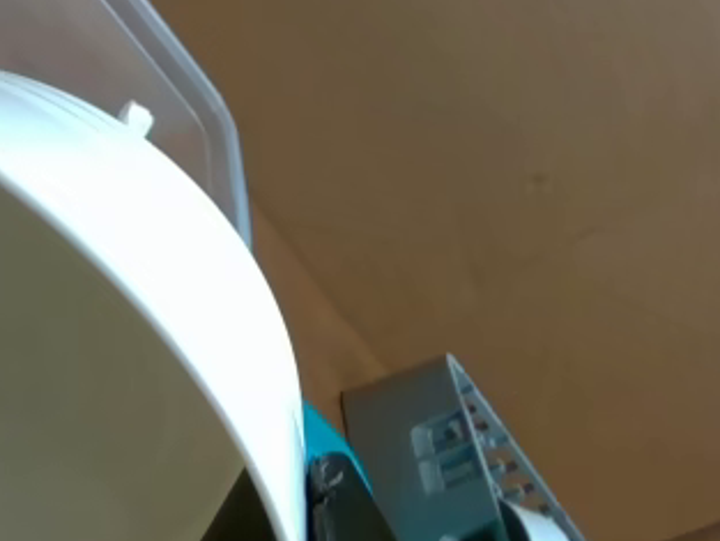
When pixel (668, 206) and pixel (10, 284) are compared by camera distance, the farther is pixel (668, 206).
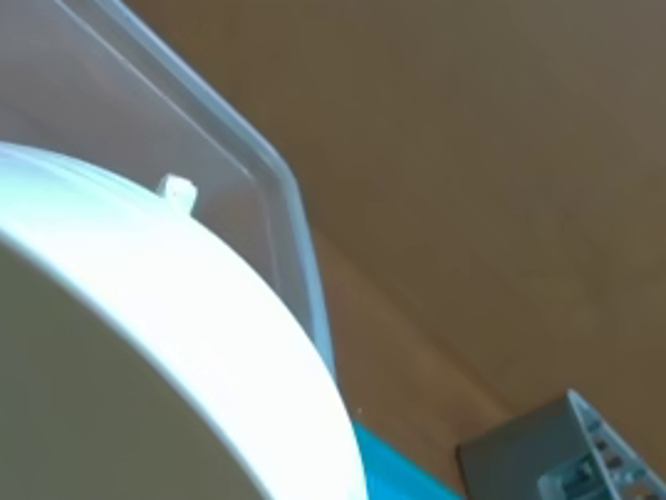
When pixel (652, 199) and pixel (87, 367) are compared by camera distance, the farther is pixel (652, 199).
